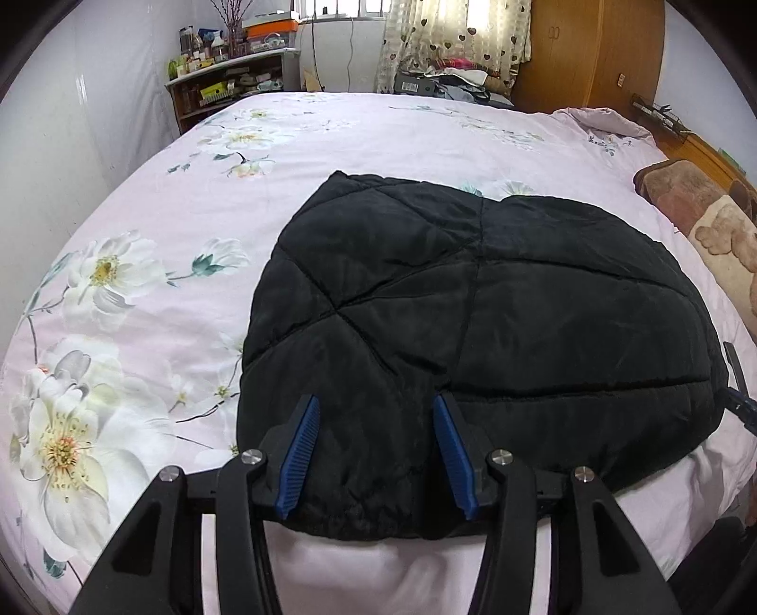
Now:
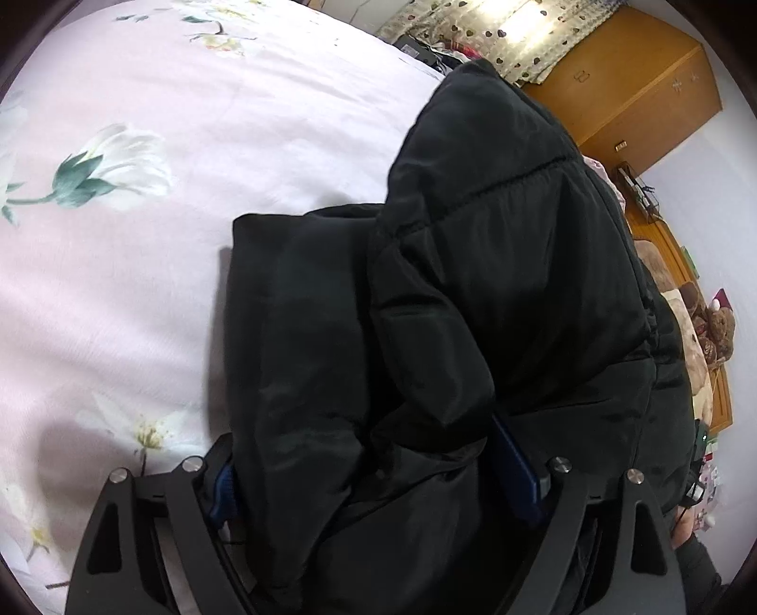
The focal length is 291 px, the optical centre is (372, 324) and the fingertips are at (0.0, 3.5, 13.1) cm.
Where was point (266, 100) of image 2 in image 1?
[286, 200]
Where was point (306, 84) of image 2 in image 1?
[307, 179]
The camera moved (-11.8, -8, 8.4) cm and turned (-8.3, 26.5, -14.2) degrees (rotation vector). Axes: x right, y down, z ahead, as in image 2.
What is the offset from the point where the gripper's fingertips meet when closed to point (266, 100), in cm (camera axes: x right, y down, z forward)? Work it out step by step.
Same point in image 1: (286, 200)
Lens distortion: too large to triangulate
Estimated depth ≈ 14.2 cm
Right of the camera ≈ -7.1 cm
Down from the camera ≈ -15.1 cm
From the fingertips = (right, down, depth) − fingertips = (-7.1, -15.1, 14.2) − (0.0, 3.5, 13.1) = (-7.1, -18.6, 1.1) cm
Between the fingers? no
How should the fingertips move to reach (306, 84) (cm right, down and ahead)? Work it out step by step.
Same point in image 1: (307, 179)
Lens distortion: too large to triangulate
Estimated depth ≈ 17.9 cm
Right of the camera ≈ -5.6 cm
Down from the camera ≈ -20.3 cm
From the fingertips = (right, down, depth) − fingertips = (-5.6, -20.3, 17.9) − (0.0, 3.5, 13.1) = (-5.6, -23.8, 4.8) cm
Between the fingers? no
